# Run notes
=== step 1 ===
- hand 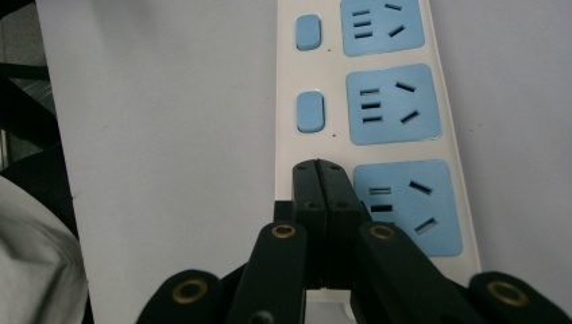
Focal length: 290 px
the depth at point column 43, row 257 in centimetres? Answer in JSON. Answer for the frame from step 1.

{"result_cm": 25.0}

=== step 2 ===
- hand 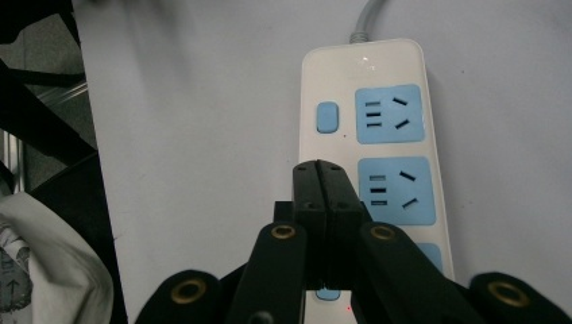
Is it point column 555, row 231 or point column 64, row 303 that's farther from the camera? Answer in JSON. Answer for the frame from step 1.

{"result": "point column 64, row 303"}

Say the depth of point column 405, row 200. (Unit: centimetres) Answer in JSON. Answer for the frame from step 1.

{"result_cm": 10.6}

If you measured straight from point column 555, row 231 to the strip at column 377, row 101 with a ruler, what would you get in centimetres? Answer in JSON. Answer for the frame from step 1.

{"result_cm": 8.8}

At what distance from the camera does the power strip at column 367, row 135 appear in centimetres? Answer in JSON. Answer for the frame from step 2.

{"result_cm": 15.5}

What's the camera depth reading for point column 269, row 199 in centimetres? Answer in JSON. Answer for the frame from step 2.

{"result_cm": 18.7}

